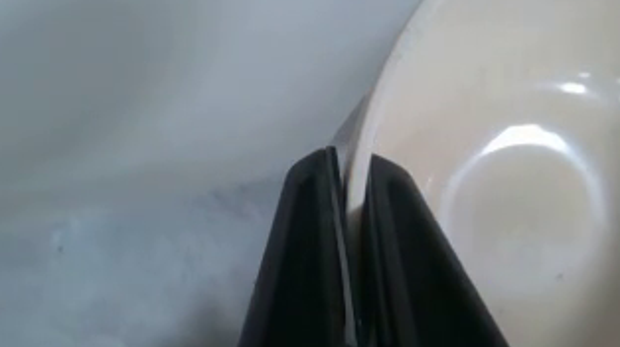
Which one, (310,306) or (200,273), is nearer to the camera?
(310,306)

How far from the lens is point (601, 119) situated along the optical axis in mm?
173

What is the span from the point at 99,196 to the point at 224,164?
115mm

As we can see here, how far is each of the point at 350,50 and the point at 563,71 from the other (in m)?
0.268

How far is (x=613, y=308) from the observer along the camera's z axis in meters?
0.175

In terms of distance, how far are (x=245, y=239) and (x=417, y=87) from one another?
64.6 centimetres

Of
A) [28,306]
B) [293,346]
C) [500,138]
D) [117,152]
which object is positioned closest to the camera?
[293,346]

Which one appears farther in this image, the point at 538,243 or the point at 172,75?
the point at 172,75

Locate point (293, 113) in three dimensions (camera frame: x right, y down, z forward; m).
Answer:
(-0.013, -0.047, 0.511)

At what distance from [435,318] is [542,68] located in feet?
0.330

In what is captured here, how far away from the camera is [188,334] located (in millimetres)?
728

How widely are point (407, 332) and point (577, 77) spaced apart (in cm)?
11.2

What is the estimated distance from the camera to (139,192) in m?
0.600

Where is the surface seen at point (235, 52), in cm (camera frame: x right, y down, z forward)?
(-4.2, -7.0, 37.7)

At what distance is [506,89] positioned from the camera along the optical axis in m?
0.163

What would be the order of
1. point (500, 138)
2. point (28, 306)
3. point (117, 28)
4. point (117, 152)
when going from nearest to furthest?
point (500, 138)
point (117, 28)
point (117, 152)
point (28, 306)

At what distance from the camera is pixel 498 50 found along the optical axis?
152mm

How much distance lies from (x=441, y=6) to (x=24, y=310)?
686 millimetres

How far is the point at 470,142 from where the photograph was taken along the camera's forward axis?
0.167 metres

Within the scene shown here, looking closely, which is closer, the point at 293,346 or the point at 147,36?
the point at 293,346

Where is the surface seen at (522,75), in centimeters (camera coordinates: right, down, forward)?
(5.3, -2.4, 16.2)

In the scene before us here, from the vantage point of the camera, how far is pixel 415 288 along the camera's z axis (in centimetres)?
8.7

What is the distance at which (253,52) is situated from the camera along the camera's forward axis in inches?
15.09
